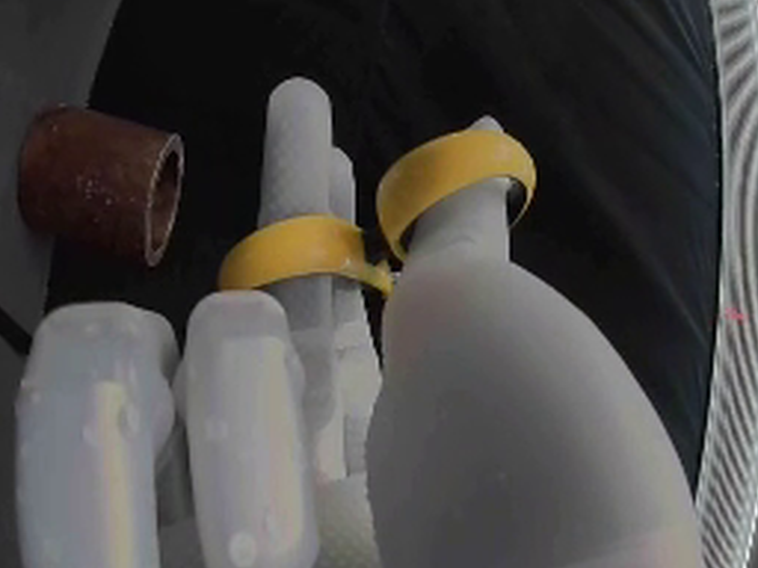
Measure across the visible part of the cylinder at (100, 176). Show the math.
Physical size ≈ 7.2 cm
Opposite edges: (82, 239), (117, 120)
Size in the image = √((117 − 82)² + (239 − 120)²) = 124 px
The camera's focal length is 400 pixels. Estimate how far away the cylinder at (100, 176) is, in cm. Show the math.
Distance from the camera = focal length × physical size / size in the image = 400 × 7.2 / 124 = 23.2 cm
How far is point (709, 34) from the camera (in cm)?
125.6
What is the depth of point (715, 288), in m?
1.210
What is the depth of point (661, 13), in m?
1.103
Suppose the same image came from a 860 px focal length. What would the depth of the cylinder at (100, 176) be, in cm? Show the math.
Distance from the camera = focal length × physical size / size in the image = 860 × 7.2 / 124 = 49.9 cm
